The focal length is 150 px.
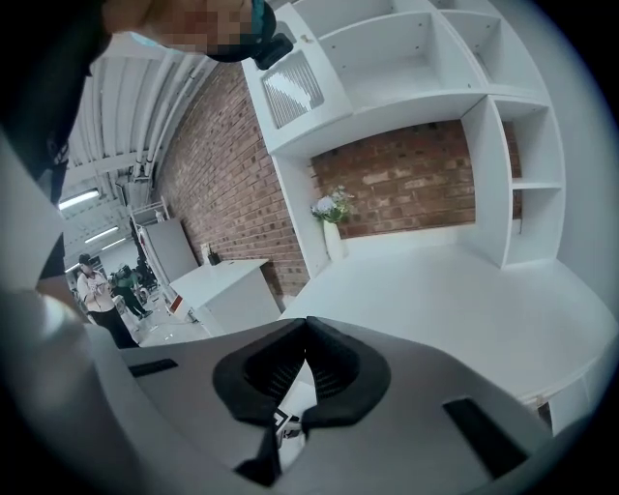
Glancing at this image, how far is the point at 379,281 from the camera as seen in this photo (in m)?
0.435

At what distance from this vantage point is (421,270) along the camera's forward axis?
40.8 centimetres

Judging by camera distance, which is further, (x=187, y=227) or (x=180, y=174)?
(x=187, y=227)

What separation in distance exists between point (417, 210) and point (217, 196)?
1436 millimetres

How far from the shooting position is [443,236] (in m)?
0.472

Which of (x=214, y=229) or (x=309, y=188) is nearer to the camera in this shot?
(x=309, y=188)

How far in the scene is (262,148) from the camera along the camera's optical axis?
77.2 centimetres

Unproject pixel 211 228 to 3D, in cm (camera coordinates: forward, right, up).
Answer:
(136.8, -101.7, 16.3)

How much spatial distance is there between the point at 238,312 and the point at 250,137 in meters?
1.120

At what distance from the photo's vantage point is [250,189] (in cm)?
93.7

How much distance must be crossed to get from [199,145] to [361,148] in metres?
1.399

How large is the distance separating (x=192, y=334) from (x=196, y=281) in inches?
48.32

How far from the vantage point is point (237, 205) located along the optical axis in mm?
1051

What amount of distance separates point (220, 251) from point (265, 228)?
81.8cm

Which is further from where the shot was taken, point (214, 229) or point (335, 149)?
point (214, 229)

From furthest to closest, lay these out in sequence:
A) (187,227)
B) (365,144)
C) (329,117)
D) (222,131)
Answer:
(187,227) > (222,131) > (365,144) > (329,117)

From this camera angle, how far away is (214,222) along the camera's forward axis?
1.301 m

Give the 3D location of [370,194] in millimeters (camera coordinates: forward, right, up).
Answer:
(623, 287, 227)

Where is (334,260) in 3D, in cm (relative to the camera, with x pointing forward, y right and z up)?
(67.4, 12.0, -7.6)

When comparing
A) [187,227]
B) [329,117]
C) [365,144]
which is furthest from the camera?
[187,227]

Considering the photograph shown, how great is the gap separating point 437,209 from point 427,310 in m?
0.481

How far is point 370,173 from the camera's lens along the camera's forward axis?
58.6 centimetres

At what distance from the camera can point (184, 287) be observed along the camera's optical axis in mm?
995
